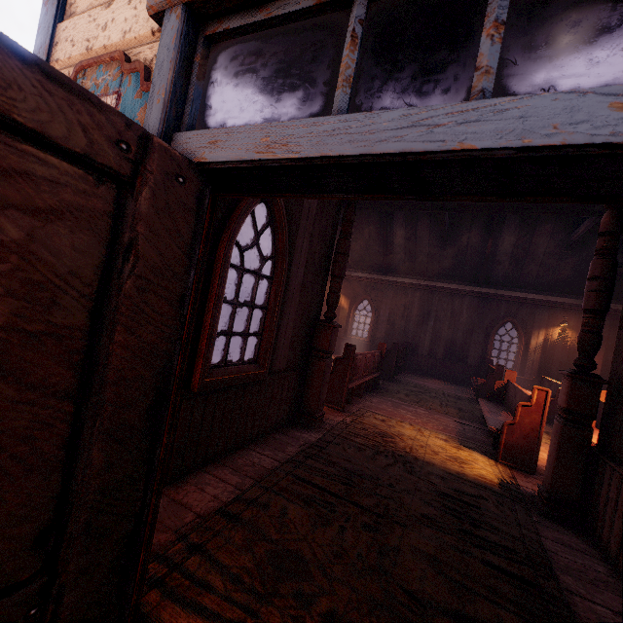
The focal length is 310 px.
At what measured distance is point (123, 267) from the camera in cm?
88

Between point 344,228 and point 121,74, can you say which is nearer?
point 121,74

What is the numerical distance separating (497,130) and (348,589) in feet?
8.66

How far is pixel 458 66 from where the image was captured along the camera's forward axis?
9.69ft

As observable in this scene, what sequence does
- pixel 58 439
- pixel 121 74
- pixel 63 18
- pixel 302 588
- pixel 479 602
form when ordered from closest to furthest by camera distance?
1. pixel 58 439
2. pixel 121 74
3. pixel 63 18
4. pixel 302 588
5. pixel 479 602

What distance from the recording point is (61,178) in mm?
712

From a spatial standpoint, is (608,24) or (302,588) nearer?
(302,588)

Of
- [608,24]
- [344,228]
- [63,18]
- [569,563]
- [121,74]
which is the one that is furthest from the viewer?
[344,228]

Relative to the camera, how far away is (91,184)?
0.77 metres

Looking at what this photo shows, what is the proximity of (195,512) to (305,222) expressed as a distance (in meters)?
3.49

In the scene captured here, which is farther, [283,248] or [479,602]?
[283,248]

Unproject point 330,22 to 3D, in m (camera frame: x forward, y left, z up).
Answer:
(0.95, -0.06, 0.88)

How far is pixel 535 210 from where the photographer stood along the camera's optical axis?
8227mm

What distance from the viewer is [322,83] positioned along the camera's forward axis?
3496 mm

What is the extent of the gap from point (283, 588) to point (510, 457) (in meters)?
4.37

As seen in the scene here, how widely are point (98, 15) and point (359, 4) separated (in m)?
1.38

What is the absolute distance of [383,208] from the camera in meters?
10.0

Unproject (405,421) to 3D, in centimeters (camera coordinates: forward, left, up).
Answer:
(626, -189, -220)

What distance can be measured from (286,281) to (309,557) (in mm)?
2899

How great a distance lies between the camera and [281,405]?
4539mm

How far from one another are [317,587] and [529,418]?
4299mm

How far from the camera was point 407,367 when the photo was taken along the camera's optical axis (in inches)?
552

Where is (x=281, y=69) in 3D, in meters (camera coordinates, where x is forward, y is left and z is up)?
(3.19, 0.30, 2.48)
